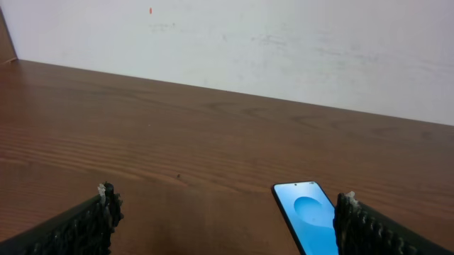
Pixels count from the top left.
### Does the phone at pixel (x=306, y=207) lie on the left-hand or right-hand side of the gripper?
right

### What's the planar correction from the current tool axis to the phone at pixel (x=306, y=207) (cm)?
10.4 centimeters right, 15.8 centimeters down

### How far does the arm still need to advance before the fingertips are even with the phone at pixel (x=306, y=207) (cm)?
approx. 15.6 centimeters

